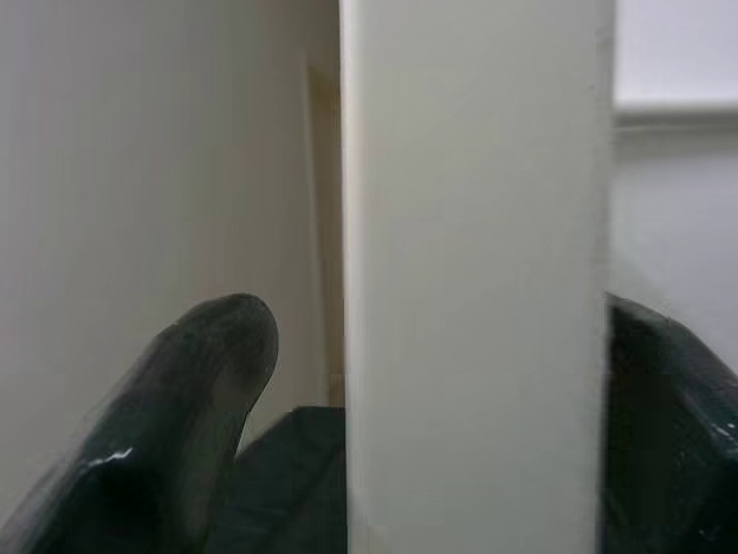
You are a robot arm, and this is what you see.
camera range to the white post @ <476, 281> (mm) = 63
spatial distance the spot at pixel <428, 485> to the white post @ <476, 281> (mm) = 29
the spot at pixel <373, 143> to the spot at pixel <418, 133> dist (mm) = 6
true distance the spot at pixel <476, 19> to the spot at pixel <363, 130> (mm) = 20
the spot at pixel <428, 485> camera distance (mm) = 66
